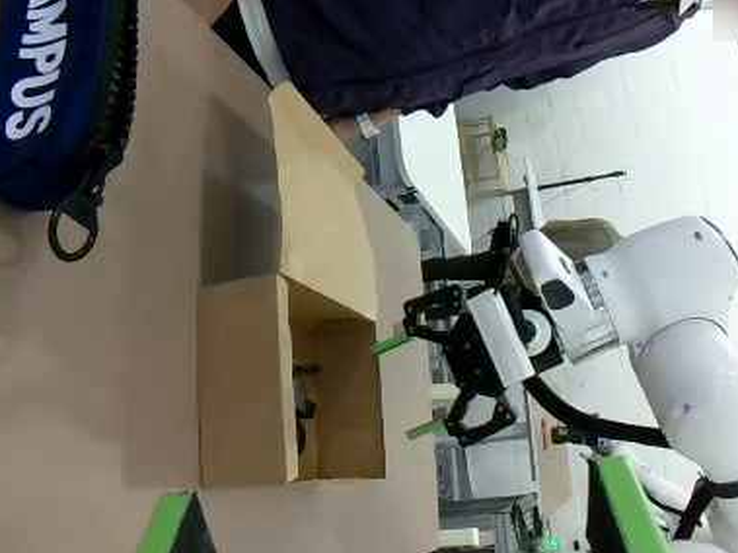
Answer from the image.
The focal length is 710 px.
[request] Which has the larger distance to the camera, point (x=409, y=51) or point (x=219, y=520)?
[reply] point (x=409, y=51)
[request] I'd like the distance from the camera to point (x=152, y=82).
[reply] 0.604 m
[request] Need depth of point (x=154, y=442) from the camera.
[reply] 0.537 m
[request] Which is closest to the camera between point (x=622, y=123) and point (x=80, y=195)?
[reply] point (x=80, y=195)
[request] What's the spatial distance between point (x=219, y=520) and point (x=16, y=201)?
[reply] 0.334 m
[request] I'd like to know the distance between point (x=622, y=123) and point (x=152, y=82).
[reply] 4.475 m
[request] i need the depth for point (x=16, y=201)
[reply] 0.413 m
